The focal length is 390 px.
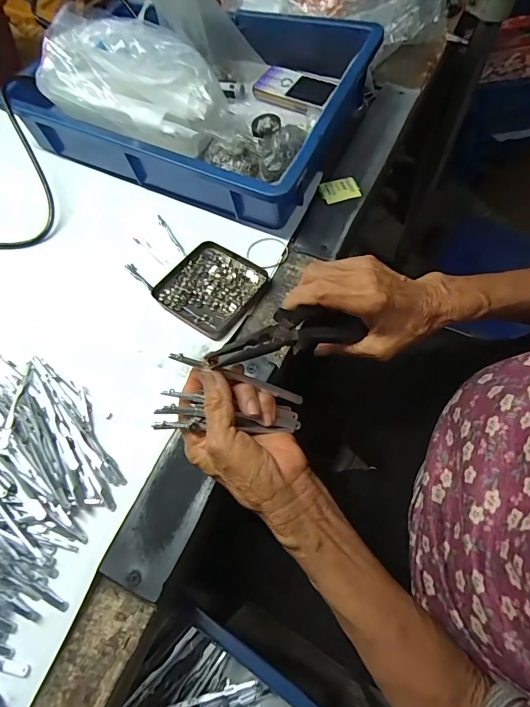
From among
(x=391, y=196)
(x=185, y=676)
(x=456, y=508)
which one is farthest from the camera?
(x=391, y=196)

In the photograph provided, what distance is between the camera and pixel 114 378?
38.8 cm

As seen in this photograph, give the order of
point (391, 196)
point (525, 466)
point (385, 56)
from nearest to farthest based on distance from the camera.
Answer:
point (525, 466), point (385, 56), point (391, 196)

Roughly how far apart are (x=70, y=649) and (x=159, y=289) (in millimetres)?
323

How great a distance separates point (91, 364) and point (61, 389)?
3.7 cm

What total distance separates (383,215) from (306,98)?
37.25 inches

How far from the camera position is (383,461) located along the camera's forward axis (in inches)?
22.47

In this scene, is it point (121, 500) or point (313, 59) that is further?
point (313, 59)

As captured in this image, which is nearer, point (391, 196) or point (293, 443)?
point (293, 443)

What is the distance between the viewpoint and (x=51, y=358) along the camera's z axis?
0.404 m

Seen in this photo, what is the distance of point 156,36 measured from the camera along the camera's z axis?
443 millimetres

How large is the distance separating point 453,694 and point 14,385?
1.423 feet

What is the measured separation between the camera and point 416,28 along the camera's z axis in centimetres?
50.4

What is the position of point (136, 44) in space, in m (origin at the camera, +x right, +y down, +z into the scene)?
(-0.144, -0.347, 0.435)

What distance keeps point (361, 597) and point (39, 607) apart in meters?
0.242

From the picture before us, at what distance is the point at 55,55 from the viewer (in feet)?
1.407

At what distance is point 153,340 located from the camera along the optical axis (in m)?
0.402

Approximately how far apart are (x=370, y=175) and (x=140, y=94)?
29.9 cm

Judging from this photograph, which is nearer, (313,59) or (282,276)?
(282,276)

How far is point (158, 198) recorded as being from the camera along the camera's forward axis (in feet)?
1.652

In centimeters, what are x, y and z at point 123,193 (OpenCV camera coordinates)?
(-18.9, -21.4, 51.9)

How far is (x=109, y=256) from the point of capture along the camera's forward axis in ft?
1.541

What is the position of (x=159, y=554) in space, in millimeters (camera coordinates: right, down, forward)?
(-81, 154, 297)
